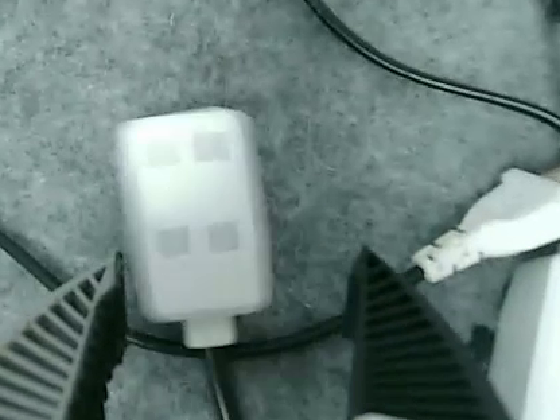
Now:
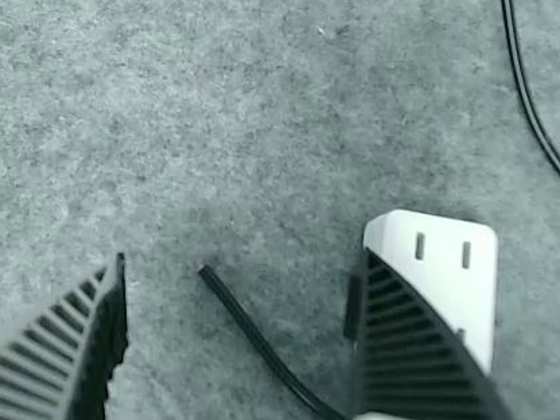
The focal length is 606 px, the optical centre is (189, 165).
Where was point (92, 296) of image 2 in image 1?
on the gripper
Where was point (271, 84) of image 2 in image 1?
[23, 11]
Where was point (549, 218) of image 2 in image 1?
[335, 84]
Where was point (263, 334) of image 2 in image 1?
[60, 275]
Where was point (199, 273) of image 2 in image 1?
out of view
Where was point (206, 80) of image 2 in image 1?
out of view
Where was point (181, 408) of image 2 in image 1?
out of view
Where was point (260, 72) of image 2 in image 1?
[9, 0]
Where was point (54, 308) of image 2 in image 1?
on the gripper
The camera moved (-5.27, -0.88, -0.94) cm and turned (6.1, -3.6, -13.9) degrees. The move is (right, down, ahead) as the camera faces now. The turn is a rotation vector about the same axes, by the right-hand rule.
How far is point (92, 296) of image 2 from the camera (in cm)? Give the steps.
Match in image 1: it moves with the camera, so can't triangulate
Depth ~ 11.2 cm
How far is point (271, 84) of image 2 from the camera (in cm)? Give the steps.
Match in image 1: (23, 11)
Lens distortion: small
With the camera's turn undone = (23, 11) rotated by (-6.1, 3.6, 13.9) degrees = (99, 50)
Parallax in x = 99 - 271 = -172 px
Pixels from centre = 99 - 189 = -90 px
Depth = (focal length * move right - pixels from centre * move ahead) / parallax = (606 * (-5.27) - (-90) * (-0.94)) / (-172) = (-3193.62 - 84.6) / (-172) = -3278.22 / (-172) = 19.1 cm
